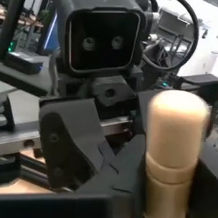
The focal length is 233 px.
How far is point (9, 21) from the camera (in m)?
0.89
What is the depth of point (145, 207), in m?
0.09
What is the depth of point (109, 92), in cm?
15.9
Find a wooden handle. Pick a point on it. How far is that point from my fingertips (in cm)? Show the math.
Where the fingertips would meet: pixel (158, 141), depth ≈ 11.0 cm
Wooden handle: pixel (173, 170), depth ≈ 7.7 cm
Ahead = object depth - fingertip depth = 7.7 - 11.0 = -3.3 cm
Right of the fingertips ≈ 0.2 cm
Down from the fingertips ≈ 0.4 cm
Distance = √(ahead² + right² + down²) = √((-3.3)² + 0.2² + 0.4²) = 3.3 cm
